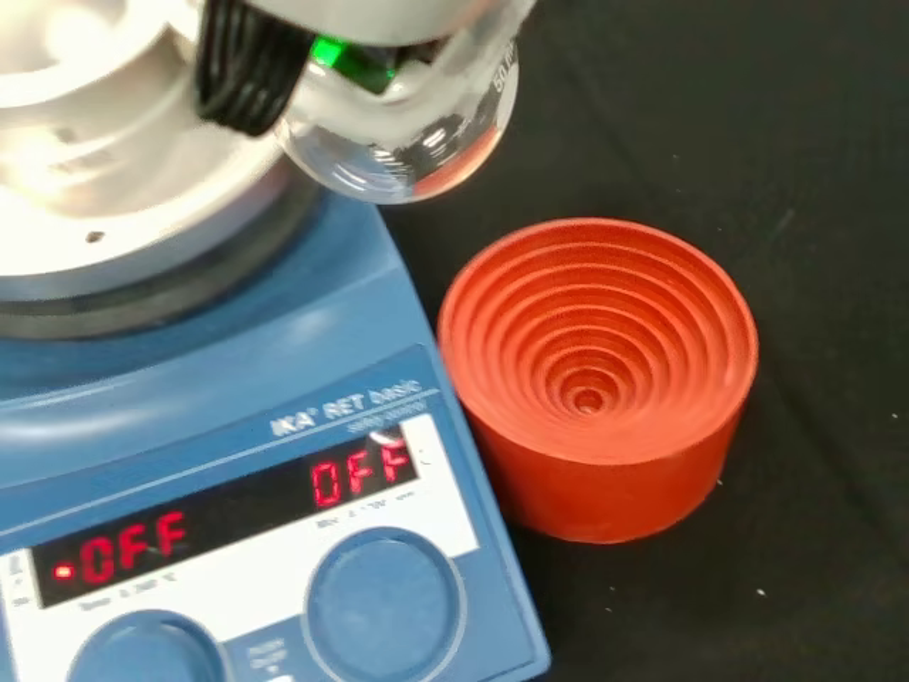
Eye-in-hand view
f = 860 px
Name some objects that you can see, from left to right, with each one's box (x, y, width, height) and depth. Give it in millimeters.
- blue hotplate stirrer: [0, 196, 550, 486]; 235 mm
- orange round flask stand: [439, 219, 319, 325]; 286 mm

